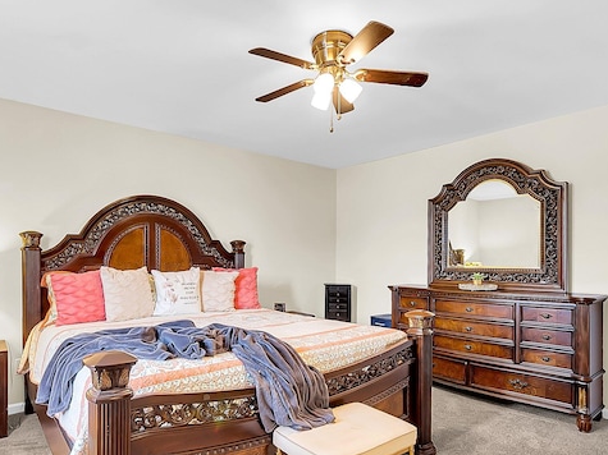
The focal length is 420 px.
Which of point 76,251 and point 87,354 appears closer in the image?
point 87,354

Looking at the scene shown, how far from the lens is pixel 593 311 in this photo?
350cm

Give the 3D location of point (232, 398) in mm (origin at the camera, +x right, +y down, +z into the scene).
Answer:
(-331, 783, 1898)

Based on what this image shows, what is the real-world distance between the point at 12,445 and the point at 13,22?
2680mm

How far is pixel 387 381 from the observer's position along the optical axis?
270cm

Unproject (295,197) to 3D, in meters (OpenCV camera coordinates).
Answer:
(-0.13, -0.39, 5.54)

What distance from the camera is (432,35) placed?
2.55 meters

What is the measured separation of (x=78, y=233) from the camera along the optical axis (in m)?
3.66

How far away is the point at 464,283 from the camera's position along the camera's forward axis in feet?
14.7

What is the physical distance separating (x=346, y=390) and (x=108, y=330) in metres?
1.57

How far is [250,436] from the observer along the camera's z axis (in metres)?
1.96

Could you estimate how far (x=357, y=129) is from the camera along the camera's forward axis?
4.28 meters

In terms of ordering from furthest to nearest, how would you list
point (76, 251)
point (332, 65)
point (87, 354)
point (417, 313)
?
point (76, 251), point (417, 313), point (332, 65), point (87, 354)

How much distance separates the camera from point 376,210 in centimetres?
550

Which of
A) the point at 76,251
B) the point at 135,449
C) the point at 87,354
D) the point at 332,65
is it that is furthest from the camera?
the point at 76,251

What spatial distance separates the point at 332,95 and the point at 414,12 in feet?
2.00

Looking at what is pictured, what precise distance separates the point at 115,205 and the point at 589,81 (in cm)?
392

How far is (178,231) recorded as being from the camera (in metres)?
4.20

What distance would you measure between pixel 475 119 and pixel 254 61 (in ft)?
7.49

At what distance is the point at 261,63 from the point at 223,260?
7.70 ft

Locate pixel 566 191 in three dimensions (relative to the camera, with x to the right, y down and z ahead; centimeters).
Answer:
(230, -32, 395)

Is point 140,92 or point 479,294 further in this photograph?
point 479,294

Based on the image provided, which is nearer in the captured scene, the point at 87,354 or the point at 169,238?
the point at 87,354
